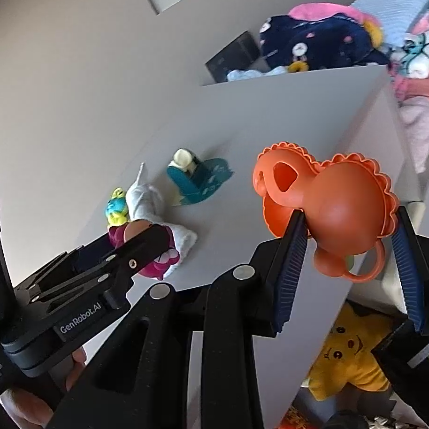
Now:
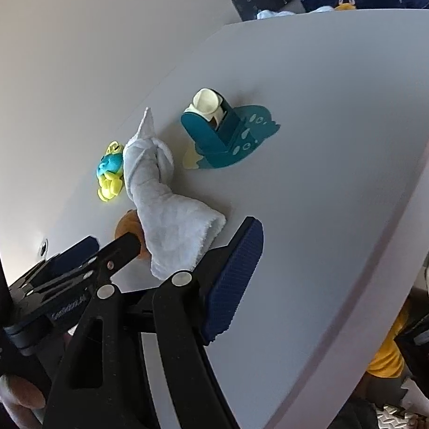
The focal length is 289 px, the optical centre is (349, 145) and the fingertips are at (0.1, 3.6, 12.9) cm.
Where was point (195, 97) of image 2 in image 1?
[175, 155]
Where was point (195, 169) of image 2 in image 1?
[179, 205]
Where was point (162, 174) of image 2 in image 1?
[156, 209]
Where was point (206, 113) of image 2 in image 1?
[183, 166]
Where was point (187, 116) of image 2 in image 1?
[170, 169]
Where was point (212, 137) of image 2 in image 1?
[189, 183]
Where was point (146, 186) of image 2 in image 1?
[145, 217]
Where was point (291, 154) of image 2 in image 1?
[239, 192]
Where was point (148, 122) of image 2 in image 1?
[144, 173]
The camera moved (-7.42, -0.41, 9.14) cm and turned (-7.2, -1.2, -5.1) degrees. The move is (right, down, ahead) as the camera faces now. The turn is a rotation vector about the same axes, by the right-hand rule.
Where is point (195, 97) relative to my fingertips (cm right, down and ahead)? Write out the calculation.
In image 1: (175, 155)
Lens distortion: too large to triangulate
Depth by eye ≈ 22.3 cm
Right of the camera ≈ -13.4 cm
Down from the camera ≈ -4.2 cm
Offset = (right, down, depth) - fingertips = (-13.4, -4.2, 22.3) - (0.1, 3.6, 12.9) = (-13.5, -7.8, 9.4) cm
Between the fingers? no
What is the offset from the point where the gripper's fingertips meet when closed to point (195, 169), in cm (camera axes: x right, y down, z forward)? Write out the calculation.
In image 1: (179, 205)
Lens distortion: too large to triangulate
Depth by eye ≈ 23.6 cm
Right of the camera ≈ -14.0 cm
Down from the camera ≈ 2.1 cm
Offset = (right, down, depth) - fingertips = (-14.0, 2.1, 23.6) - (0.1, 3.6, 12.9) = (-14.1, -1.5, 10.7) cm
Between the fingers? no
